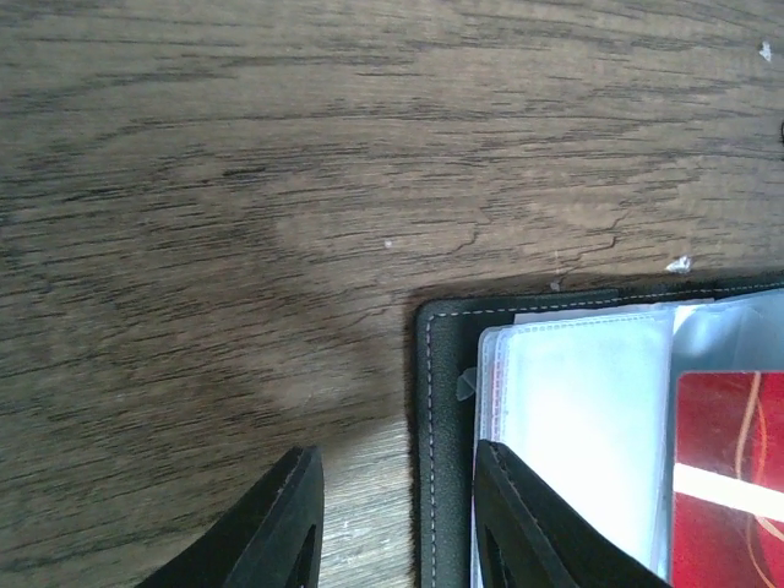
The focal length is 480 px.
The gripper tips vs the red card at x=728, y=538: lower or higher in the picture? higher
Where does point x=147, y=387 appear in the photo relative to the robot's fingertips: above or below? above
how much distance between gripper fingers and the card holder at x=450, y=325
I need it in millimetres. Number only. 34
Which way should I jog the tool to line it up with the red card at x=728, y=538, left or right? right
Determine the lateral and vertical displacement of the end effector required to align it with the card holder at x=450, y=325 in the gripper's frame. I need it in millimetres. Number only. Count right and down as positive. [11, -20]
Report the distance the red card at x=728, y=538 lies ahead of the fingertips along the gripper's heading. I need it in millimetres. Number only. 16
